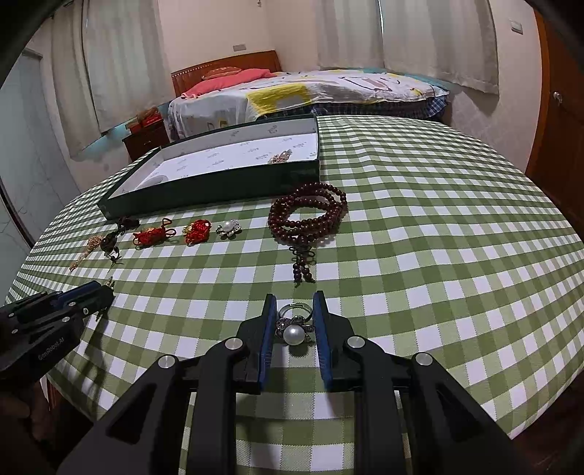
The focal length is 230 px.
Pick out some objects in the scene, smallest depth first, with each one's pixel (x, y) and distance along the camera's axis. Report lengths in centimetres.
- dark red bead bracelet: [301, 236], 16.8 cm
- red knotted cord ornament: [197, 232], 18.6 cm
- red knotted cord ornament: [151, 236], 19.2 cm
- gold brooch: [284, 156], 24.4 cm
- green jewelry box: [270, 158], 29.5 cm
- bed: [336, 92], 67.7 cm
- red pillow: [219, 83], 164.2 cm
- brown wooden nightstand: [154, 135], 168.7 cm
- red pillow: [223, 71], 170.3 cm

